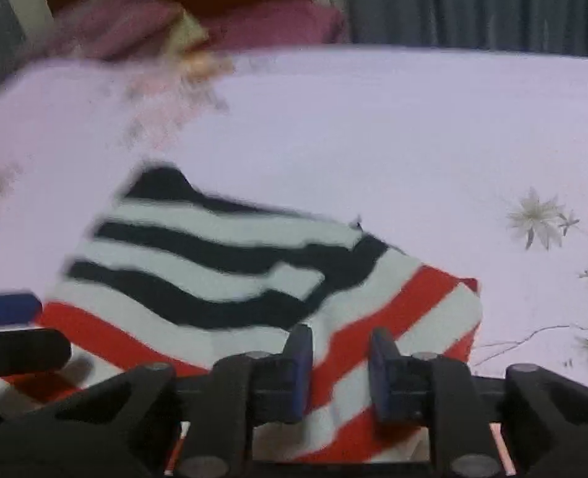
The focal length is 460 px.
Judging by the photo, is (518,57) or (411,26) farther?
(411,26)

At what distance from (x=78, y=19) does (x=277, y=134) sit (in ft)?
3.97

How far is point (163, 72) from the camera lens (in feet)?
1.64

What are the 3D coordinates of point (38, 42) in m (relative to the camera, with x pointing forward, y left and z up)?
(1.205, 0.832, 0.611)

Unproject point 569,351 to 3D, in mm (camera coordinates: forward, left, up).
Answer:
(179, -125, -53)

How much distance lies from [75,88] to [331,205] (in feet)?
1.44

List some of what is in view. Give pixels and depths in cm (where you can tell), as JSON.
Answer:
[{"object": "striped knit garment", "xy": [253, 277]}, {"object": "pale pink bedsheet", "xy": [414, 129], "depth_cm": 32.3}]

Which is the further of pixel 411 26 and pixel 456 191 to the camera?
pixel 411 26

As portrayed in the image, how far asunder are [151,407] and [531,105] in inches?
13.50

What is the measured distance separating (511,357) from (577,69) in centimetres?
30.3

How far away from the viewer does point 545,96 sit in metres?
0.32

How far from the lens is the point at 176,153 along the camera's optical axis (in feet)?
1.23

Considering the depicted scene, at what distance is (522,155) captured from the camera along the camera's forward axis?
0.28 m

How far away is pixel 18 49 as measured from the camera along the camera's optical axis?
1.30 meters

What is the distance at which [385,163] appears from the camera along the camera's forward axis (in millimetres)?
301

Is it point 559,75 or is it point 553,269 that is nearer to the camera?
point 553,269

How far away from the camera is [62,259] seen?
1.019ft

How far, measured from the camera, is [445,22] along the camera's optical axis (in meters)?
1.28
